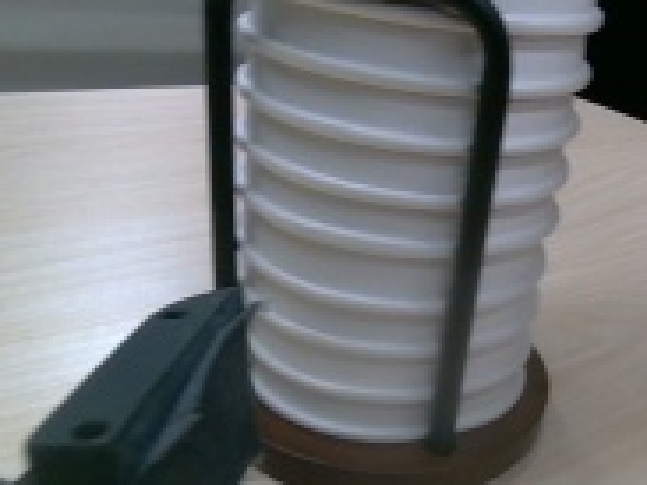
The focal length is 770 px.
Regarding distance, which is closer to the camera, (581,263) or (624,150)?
(581,263)

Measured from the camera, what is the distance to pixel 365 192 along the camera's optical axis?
16.9 centimetres

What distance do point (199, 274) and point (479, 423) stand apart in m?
0.137

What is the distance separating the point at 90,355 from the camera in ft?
0.813

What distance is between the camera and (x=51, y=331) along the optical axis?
10.20 inches

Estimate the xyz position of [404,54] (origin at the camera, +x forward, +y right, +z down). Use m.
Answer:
(0.158, 0.017, -0.038)

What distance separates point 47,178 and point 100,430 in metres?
0.327

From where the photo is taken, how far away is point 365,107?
16.5cm

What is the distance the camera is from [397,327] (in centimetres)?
18.3

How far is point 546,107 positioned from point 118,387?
0.126m

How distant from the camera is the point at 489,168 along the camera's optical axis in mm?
160

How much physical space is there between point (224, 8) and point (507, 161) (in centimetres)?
7.0

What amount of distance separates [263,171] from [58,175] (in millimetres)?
220

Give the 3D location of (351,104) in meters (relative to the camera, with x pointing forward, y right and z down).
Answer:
(0.166, 0.007, -0.029)

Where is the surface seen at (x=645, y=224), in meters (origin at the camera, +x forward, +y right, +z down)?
(0.390, 0.171, -0.010)

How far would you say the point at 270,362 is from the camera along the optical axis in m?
0.202

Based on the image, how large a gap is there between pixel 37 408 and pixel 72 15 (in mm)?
1513

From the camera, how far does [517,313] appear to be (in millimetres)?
197

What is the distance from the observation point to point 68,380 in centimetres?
23.6

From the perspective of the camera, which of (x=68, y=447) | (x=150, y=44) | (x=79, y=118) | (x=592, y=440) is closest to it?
(x=68, y=447)

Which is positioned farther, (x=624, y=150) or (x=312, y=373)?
(x=624, y=150)

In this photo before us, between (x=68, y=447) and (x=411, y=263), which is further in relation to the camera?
(x=411, y=263)

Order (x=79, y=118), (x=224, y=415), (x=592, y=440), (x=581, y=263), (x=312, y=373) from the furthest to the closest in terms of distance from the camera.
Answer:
(x=79, y=118)
(x=581, y=263)
(x=592, y=440)
(x=312, y=373)
(x=224, y=415)
